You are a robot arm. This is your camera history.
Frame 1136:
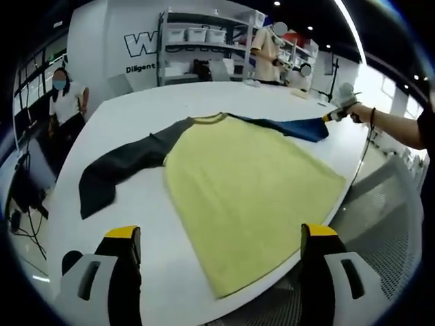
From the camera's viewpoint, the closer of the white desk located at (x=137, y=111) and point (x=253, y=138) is point (x=253, y=138).
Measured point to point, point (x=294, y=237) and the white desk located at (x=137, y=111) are 65.2 cm apart.
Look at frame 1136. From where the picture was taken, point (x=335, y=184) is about 26.2 cm away.
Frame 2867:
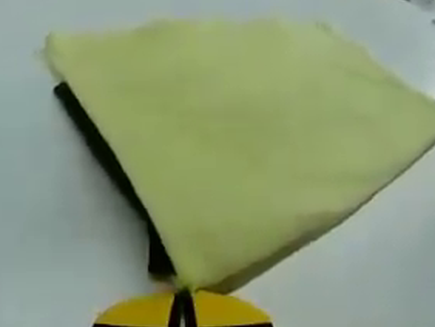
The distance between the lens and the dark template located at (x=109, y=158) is 17.1 cm.
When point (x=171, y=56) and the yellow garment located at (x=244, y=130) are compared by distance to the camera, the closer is the yellow garment located at (x=244, y=130).
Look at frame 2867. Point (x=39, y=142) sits 16.4 cm from the camera.
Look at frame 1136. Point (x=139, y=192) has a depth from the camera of 21.7 cm.
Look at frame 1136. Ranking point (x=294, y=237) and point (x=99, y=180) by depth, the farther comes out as point (x=99, y=180).
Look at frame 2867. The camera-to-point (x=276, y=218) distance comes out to 16.3 cm.
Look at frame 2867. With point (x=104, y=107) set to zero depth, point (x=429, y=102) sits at 15.1 cm.
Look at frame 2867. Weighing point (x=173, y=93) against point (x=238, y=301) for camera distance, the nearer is point (x=238, y=301).
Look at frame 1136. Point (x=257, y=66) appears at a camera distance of 128.9 cm.
